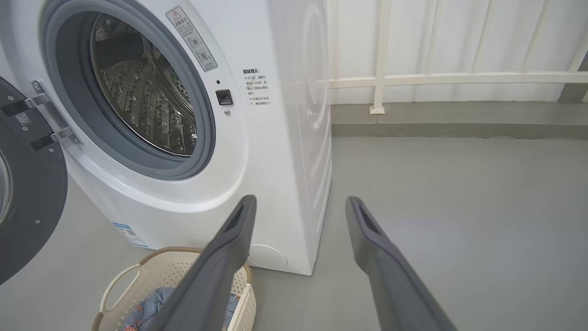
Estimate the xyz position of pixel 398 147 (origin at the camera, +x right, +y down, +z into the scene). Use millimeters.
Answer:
(442, -75, 946)

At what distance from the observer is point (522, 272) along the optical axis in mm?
475

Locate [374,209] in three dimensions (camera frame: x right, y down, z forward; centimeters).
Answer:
(24.8, 13.6, 69.1)

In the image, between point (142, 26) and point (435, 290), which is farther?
point (435, 290)

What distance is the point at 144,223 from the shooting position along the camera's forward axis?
1.823 feet

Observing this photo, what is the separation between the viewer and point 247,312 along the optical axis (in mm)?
405

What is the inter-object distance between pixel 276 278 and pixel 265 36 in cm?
52.4

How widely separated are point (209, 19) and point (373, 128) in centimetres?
88.7

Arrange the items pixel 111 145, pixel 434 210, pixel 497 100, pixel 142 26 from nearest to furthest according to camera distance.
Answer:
pixel 142 26 < pixel 111 145 < pixel 434 210 < pixel 497 100

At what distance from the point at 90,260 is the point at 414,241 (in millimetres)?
954

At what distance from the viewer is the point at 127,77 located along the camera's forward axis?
1.589 feet

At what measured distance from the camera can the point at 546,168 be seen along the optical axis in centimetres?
71.8

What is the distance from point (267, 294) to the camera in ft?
1.731

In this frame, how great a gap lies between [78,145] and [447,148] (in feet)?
3.790

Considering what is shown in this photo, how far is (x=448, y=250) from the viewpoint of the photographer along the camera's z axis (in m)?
0.549

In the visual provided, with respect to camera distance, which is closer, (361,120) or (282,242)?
(282,242)

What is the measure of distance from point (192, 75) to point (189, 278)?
31.0cm

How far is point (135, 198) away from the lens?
1.638 feet

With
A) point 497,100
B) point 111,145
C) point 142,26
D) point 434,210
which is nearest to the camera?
point 142,26

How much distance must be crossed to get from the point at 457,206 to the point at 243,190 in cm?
63.2

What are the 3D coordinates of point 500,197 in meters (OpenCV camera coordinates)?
(0.619, 0.098, 0.654)

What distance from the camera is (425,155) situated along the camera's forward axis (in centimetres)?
87.1

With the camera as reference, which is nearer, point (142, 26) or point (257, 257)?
point (142, 26)
